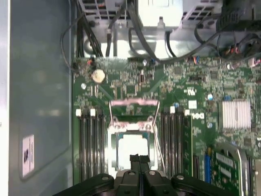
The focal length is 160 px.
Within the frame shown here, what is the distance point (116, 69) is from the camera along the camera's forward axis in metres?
0.252

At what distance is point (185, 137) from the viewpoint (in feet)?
0.782

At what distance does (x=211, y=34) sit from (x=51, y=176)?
0.317 meters

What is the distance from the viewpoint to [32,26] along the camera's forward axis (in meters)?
0.143

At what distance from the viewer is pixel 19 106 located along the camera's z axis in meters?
0.123

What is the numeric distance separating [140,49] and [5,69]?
0.202 meters

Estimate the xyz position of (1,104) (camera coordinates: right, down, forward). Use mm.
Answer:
(-81, 3, 100)

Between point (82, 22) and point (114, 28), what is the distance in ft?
0.170

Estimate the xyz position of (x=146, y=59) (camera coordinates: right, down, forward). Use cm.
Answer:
(2.5, -6.3, 25.3)

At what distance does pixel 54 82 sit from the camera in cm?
19.2

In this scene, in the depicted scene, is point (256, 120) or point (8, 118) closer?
point (8, 118)

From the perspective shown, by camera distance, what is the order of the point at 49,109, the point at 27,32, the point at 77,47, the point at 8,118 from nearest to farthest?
the point at 8,118 → the point at 27,32 → the point at 49,109 → the point at 77,47

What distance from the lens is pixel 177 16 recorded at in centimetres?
17.2

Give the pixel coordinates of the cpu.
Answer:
[132,148]

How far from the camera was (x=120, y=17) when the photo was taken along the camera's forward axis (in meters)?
0.254

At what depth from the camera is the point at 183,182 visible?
0.104 metres

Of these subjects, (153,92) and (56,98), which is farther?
(153,92)

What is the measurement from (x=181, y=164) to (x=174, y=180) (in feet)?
0.518
